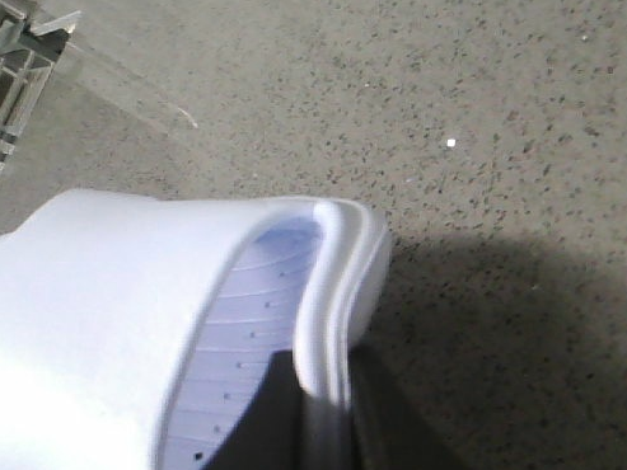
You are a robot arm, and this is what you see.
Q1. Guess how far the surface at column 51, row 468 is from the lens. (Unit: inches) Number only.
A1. 5.5

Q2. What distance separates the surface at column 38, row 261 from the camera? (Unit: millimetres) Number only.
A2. 172

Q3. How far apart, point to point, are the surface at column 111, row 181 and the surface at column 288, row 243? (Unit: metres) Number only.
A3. 0.396

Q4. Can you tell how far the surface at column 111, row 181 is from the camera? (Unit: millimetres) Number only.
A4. 508

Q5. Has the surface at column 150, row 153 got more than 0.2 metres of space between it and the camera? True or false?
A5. true

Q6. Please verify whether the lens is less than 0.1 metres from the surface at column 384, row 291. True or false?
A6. false

